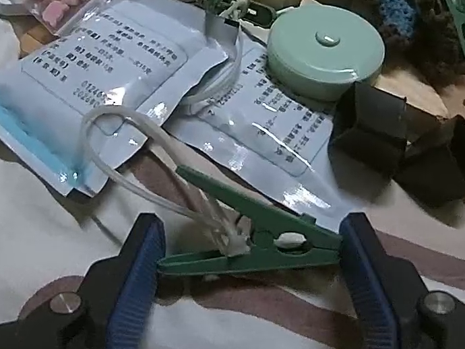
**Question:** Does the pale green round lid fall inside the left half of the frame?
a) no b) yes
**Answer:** a) no

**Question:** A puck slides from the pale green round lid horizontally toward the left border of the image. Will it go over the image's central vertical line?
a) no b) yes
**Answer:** b) yes

